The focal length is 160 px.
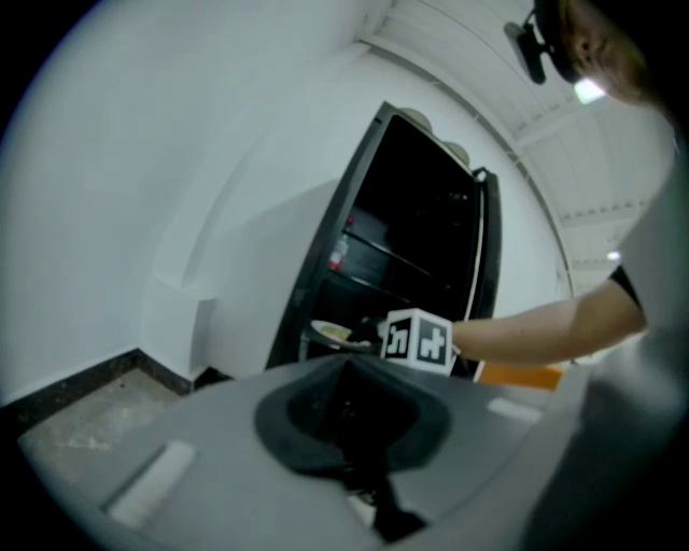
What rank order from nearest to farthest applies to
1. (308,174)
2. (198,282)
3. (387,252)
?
(387,252) < (198,282) < (308,174)

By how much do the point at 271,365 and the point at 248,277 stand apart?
16.83 inches

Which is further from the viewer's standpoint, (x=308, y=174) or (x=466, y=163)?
(x=308, y=174)

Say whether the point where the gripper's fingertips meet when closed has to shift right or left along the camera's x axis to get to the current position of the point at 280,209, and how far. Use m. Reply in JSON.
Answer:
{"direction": "left", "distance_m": 0.253}

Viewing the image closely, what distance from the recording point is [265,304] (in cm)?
54.2

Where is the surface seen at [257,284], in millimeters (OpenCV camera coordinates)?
(-313, 33, 536)

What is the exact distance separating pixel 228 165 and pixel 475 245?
0.879 m

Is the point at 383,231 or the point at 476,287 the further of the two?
the point at 383,231

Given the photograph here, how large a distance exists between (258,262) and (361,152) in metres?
0.478

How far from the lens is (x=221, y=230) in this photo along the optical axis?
0.502 m

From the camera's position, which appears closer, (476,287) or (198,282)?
(476,287)

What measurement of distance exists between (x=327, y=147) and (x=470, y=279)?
0.741 meters

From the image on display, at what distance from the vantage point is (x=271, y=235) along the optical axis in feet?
1.810

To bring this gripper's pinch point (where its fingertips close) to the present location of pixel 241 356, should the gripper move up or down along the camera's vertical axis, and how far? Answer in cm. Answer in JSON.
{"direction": "down", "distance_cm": 25.4}

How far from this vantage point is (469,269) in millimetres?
332

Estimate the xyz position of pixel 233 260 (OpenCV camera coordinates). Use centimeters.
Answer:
(-40.5, -5.2, 51.4)

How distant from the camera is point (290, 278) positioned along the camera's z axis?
1.855 feet

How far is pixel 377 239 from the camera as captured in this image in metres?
0.585

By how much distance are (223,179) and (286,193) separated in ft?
0.857

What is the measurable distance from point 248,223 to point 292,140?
41.8cm

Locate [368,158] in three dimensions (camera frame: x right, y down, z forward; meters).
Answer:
(0.041, -0.209, 0.253)

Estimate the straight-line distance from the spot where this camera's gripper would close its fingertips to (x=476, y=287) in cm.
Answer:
36.4

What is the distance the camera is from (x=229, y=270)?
1.675 ft

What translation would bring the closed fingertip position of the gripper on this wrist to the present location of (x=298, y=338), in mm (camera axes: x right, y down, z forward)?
(-73, 34, 102)

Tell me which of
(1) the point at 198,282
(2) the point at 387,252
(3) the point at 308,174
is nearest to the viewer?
(2) the point at 387,252

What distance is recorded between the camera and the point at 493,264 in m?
0.297

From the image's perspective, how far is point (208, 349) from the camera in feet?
1.566
